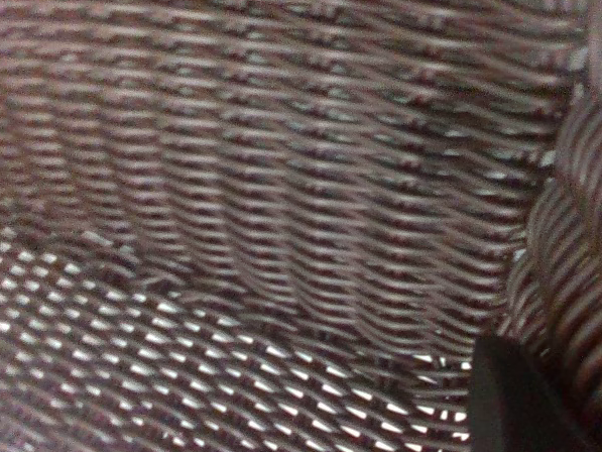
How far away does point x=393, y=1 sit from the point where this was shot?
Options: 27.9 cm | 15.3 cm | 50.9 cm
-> 15.3 cm
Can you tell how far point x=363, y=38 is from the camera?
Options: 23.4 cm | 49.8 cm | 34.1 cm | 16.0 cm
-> 16.0 cm
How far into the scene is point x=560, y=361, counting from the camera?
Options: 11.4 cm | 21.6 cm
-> 11.4 cm
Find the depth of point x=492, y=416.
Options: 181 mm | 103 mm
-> 103 mm
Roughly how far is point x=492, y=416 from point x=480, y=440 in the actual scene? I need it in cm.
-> 1.3 cm
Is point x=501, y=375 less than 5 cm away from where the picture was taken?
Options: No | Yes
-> No
